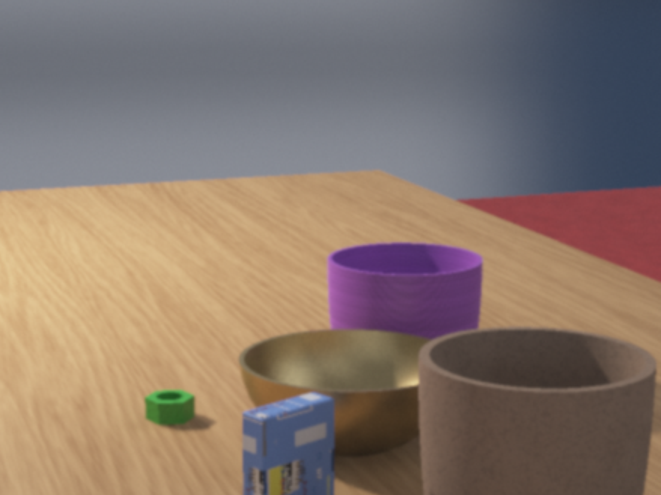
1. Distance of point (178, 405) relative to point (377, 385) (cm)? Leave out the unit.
11.9
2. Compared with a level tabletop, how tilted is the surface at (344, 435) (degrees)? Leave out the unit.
54
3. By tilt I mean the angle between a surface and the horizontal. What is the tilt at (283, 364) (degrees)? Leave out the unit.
69
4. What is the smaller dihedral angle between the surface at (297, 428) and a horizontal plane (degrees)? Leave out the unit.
90
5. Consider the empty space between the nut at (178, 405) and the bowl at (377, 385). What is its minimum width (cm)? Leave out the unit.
4.5
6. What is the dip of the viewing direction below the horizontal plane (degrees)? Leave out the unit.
12
